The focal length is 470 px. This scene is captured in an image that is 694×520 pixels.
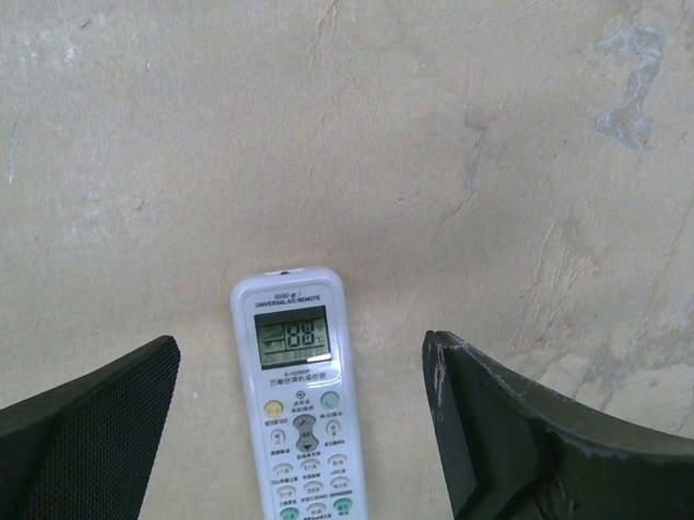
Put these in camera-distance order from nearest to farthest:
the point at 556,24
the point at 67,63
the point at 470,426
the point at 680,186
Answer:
1. the point at 470,426
2. the point at 67,63
3. the point at 556,24
4. the point at 680,186

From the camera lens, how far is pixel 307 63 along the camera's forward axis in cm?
20.6

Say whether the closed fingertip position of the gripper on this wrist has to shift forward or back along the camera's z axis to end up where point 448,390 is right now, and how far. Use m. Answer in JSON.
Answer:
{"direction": "back", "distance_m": 0.022}

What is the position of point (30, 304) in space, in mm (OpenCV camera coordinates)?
(-143, 20, 203)

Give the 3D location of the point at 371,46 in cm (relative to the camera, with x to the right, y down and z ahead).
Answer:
(1.1, -9.6, 20.9)

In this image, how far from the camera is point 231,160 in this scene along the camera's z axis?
0.207 metres

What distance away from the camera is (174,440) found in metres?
0.222

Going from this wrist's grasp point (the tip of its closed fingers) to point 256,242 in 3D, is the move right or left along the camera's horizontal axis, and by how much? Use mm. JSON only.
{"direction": "left", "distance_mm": 29}

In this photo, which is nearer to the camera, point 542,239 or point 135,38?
point 135,38

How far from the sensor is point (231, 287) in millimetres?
215

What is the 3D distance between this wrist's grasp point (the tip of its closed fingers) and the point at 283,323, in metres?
0.055

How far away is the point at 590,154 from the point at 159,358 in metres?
0.216

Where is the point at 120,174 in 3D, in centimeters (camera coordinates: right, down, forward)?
(-10.0, -3.7, 20.1)

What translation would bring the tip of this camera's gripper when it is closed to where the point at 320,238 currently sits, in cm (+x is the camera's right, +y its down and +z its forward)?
(0.0, -3.5, 7.0)

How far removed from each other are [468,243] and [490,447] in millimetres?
144

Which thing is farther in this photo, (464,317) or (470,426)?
(464,317)

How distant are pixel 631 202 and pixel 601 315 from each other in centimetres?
6.0

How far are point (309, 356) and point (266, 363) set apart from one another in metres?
0.019

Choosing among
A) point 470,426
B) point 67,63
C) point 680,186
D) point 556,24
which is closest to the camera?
point 470,426

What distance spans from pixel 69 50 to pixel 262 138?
0.087 metres

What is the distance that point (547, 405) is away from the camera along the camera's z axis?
0.090 meters

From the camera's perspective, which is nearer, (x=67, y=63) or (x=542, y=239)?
(x=67, y=63)

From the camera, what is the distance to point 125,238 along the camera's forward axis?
0.205 m

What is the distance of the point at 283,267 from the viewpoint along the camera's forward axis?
0.218 metres

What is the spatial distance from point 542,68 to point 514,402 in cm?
18.5

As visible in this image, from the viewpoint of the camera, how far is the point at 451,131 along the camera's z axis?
0.220m

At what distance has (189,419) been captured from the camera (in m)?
0.221
